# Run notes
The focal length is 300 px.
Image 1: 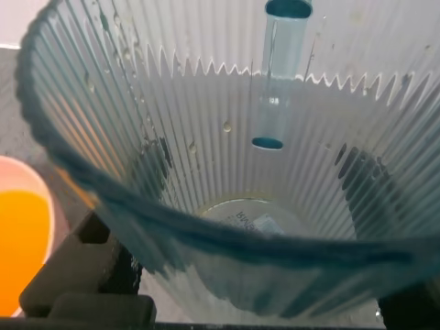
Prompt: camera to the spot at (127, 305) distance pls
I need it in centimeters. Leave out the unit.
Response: 6.3

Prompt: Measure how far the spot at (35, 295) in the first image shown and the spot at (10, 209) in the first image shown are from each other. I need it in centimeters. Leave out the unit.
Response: 22.8

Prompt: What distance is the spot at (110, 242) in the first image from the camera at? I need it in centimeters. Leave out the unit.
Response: 8.1

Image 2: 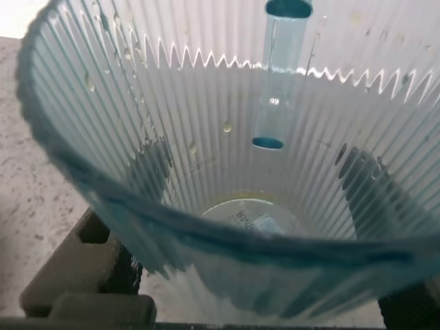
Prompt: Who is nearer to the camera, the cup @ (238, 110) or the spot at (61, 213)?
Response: cup @ (238, 110)

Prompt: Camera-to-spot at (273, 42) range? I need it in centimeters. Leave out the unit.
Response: 13.7

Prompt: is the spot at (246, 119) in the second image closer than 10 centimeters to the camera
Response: No.

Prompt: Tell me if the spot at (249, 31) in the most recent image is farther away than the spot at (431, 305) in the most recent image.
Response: Yes.

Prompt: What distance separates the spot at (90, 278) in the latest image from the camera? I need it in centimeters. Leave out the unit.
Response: 7.1

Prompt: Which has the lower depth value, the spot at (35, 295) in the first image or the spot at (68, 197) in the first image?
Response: spot at (35, 295) in the first image

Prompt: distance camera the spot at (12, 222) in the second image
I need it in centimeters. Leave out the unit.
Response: 18.4

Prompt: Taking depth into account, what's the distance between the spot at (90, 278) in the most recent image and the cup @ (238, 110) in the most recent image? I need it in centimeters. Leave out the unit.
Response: 10.8

